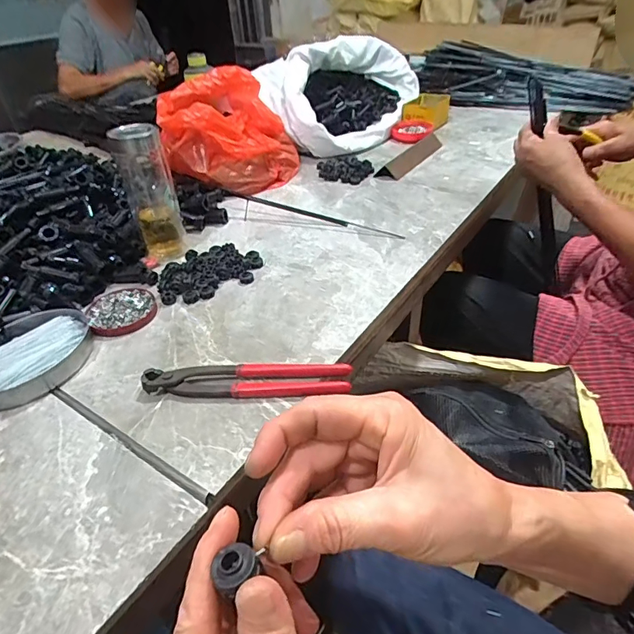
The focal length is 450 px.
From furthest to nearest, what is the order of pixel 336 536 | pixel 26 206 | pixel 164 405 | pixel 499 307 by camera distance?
pixel 499 307
pixel 26 206
pixel 164 405
pixel 336 536

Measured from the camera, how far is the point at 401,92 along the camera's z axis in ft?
3.468

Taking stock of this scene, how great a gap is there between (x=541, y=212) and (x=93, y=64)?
1.517 metres

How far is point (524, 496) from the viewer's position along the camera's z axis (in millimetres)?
235

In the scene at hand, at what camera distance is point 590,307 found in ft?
2.391

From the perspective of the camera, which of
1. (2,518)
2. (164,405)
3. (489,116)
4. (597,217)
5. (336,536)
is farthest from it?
(489,116)

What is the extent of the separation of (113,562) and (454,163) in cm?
82.2

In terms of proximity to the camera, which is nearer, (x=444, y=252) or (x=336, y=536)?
(x=336, y=536)

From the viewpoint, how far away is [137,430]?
414 mm

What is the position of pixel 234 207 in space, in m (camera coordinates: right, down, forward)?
(-0.141, -0.186, 0.770)

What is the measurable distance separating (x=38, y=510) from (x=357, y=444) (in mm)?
283

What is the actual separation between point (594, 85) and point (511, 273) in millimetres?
509

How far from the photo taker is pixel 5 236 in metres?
0.615

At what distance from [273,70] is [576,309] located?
2.592 feet

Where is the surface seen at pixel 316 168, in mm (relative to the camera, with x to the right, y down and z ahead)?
(-1, -292, 888)

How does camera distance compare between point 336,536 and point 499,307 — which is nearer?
point 336,536

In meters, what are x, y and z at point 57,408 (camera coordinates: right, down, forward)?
(-0.252, 0.088, 0.439)

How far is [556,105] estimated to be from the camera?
40.82 inches

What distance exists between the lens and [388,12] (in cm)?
189.2

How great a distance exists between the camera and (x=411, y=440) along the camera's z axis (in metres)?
0.214

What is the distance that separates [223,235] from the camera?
2.310ft

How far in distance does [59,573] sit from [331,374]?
26.3 centimetres

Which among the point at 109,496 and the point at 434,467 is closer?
the point at 434,467
